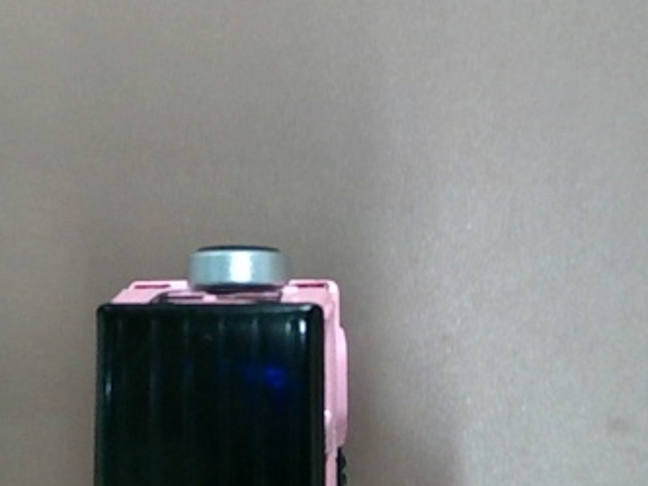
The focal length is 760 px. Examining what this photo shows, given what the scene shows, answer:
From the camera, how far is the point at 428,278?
181 millimetres

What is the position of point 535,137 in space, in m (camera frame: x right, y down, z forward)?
(0.050, -0.025, 0.184)

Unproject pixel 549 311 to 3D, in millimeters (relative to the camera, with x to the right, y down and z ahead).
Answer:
(52, 16, 180)

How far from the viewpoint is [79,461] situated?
0.178 meters

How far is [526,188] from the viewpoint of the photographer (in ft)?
0.600

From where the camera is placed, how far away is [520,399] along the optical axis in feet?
0.584

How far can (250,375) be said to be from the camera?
133mm

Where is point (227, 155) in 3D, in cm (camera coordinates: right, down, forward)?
(-2.4, -2.2, 18.5)

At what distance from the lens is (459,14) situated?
18.8cm

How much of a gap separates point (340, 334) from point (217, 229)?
0.132 ft

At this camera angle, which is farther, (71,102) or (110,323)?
(71,102)

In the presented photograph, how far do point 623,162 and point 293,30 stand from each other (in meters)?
0.085

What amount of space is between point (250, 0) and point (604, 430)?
5.22 inches

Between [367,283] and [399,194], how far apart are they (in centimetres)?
2.3

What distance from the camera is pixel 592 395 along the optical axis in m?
0.178

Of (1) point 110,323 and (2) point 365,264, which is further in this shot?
(2) point 365,264

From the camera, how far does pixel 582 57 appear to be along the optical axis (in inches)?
7.32

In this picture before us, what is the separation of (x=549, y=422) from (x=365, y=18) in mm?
106

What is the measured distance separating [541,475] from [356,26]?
115mm

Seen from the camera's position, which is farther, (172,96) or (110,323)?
(172,96)

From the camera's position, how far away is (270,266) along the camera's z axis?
0.146 meters
